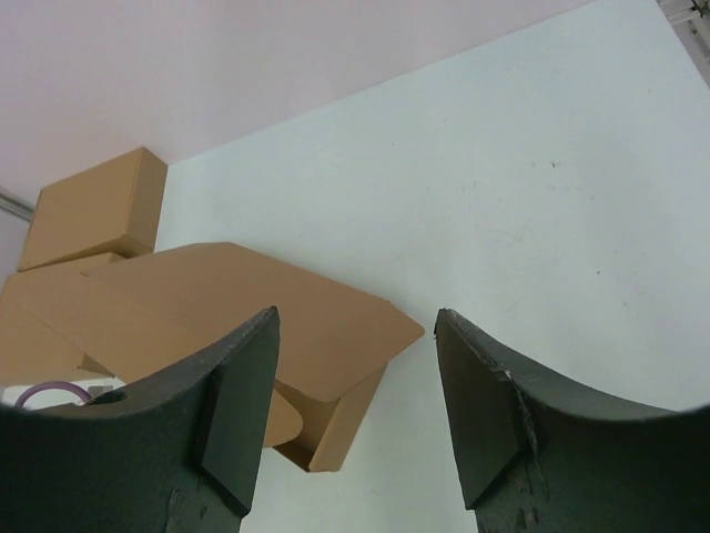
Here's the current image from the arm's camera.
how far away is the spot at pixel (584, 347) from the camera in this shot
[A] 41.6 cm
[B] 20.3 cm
[A]
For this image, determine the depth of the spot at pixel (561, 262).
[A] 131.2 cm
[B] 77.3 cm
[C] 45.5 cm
[C]
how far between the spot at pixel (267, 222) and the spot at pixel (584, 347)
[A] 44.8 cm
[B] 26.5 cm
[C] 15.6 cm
[A]
